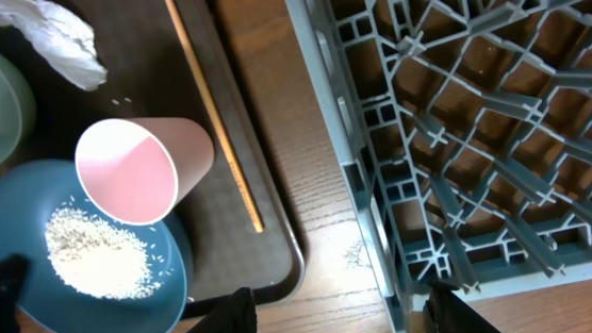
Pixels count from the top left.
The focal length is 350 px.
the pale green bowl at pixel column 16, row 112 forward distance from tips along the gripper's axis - 213 mm
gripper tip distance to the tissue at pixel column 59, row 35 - 345 mm
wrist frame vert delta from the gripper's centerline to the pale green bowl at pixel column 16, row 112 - up: 12 mm
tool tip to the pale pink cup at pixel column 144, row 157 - 265 mm
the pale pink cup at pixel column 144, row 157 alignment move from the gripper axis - left: 164 mm / down: 26 mm
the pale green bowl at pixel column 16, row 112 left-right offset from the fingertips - left: 266 mm
